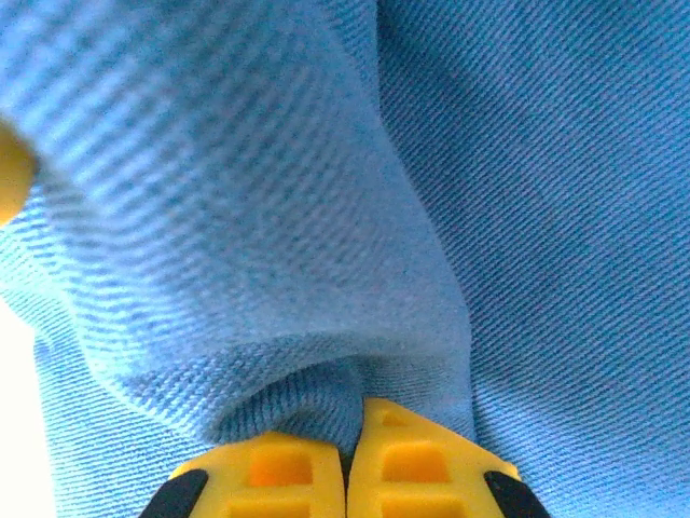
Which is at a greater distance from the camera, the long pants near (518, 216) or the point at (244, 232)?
the long pants near (518, 216)

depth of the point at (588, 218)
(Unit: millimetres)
roughly 100 mm

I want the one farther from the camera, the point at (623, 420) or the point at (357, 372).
the point at (623, 420)

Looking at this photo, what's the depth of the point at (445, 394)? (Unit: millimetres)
roughly 101 mm

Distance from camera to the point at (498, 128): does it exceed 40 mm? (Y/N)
Y

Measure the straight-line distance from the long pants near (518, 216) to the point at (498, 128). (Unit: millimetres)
roughly 21 mm

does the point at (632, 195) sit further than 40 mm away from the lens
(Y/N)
Y

